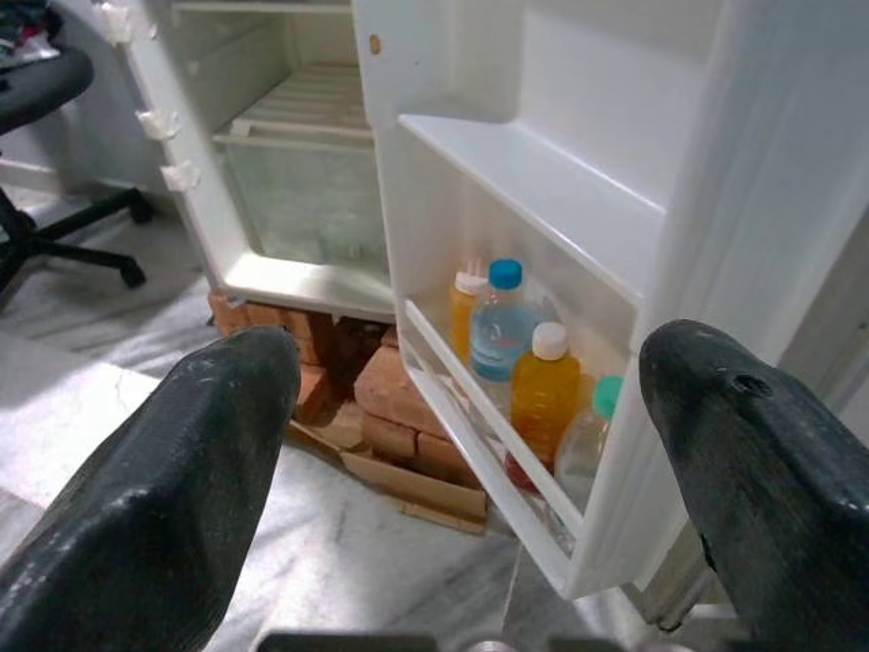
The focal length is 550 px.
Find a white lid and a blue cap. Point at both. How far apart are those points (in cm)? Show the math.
White lid: at (550, 336), depth ≈ 44.3 cm
Blue cap: at (505, 272), depth ≈ 48.4 cm
Gap in the image plane ≈ 6.3 cm
Depth gap = 48.4 − 44.3 = 4.1 cm
Total distance = √(gap in the image plane² + depth gap²) = √(6.3² + 4.1²) = 7.5 cm
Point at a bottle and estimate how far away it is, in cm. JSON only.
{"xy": [503, 322], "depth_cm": 50.5}
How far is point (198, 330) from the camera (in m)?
1.179
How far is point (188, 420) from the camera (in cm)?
6.5
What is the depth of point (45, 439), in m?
0.989
